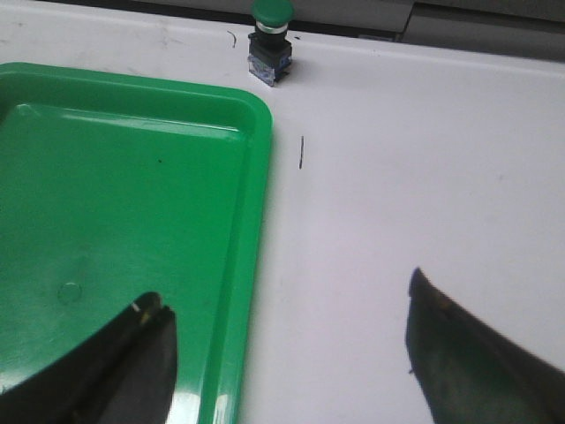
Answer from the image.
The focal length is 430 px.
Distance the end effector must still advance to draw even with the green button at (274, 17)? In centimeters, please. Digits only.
32.1
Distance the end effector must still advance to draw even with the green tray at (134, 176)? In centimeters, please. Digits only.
25.7
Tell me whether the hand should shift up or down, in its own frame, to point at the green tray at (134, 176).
down
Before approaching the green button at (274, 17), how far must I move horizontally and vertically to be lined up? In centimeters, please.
1.1 left / 8.8 up
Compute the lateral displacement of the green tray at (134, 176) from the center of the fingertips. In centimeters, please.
12.9 left
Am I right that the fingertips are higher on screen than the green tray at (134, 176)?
no
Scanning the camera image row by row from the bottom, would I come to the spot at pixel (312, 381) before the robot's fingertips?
yes
